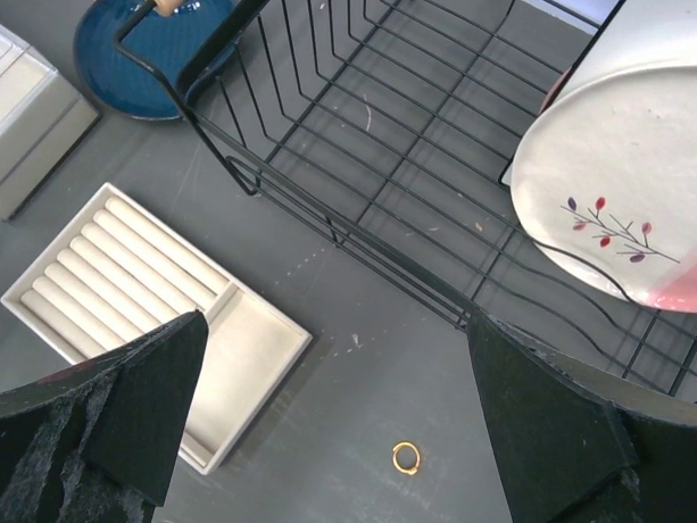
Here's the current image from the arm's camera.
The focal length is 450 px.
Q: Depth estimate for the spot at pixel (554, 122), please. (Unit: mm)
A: 316 millimetres
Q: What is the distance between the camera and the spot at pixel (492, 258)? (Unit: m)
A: 0.400 metres
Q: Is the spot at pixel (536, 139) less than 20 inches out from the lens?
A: yes
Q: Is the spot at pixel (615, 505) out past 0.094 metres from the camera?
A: no
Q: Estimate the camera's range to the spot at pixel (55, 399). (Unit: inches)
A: 3.0 inches
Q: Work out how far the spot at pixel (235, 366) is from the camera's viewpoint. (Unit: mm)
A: 375 millimetres
